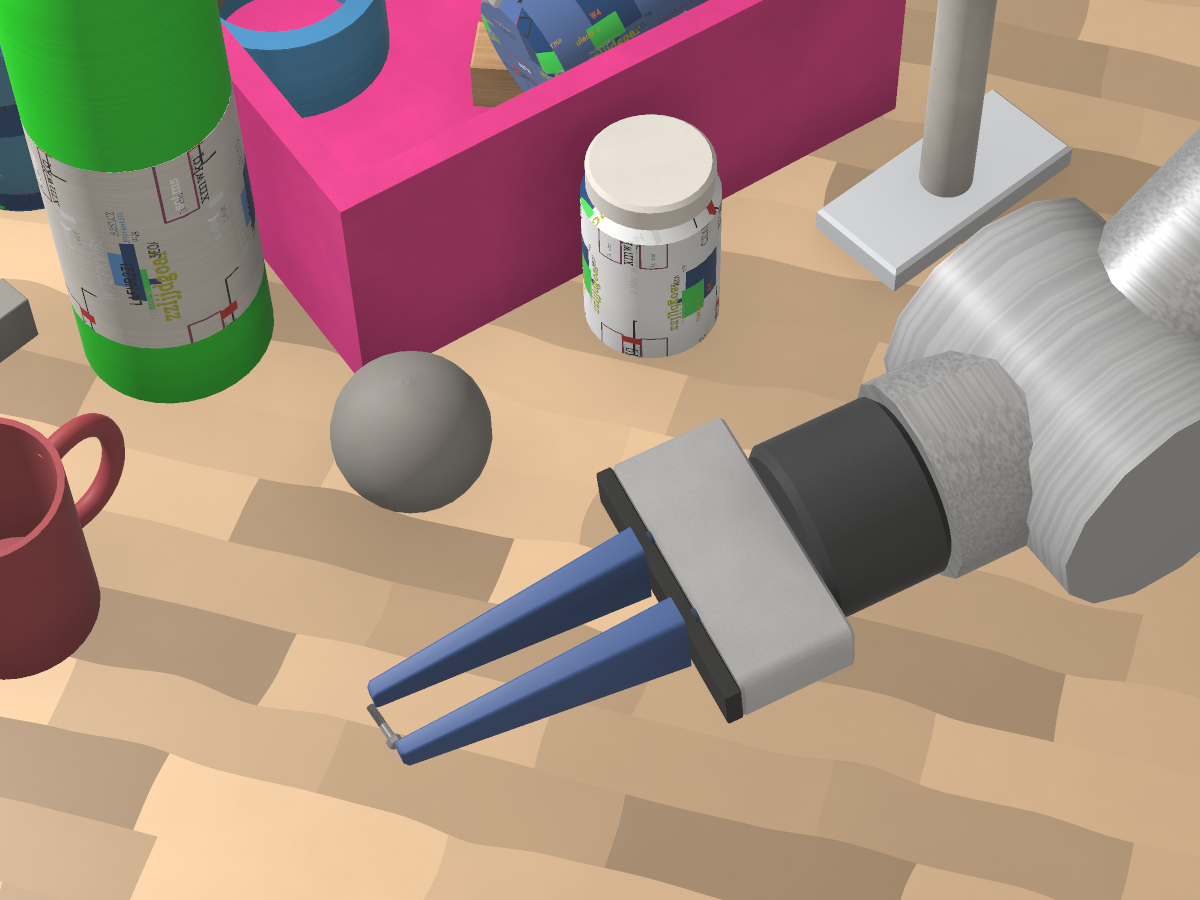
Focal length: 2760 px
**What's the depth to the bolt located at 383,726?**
Close to 92.2 centimeters.

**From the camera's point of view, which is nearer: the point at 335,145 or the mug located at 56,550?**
Going with the mug located at 56,550.

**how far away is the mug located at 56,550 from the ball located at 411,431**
Somewhere around 15.4 centimeters.

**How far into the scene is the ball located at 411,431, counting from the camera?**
Somewhere near 115.3 centimeters.

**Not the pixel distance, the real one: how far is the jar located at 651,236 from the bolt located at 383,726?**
About 33.2 centimeters.

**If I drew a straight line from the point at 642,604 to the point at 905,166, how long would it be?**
26.6 centimeters

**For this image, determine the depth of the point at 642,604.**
117.5 centimeters or so.

